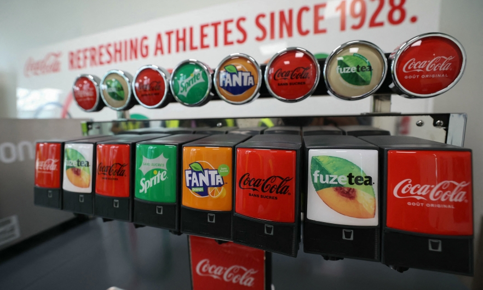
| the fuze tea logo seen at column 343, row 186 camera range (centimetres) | 21.7 |
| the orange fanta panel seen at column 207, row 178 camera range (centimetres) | 25.5 |
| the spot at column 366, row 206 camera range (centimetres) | 21.4 |
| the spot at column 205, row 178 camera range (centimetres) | 25.5 |
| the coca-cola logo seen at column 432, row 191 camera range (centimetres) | 19.7 |
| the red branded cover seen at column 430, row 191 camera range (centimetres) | 19.8 |
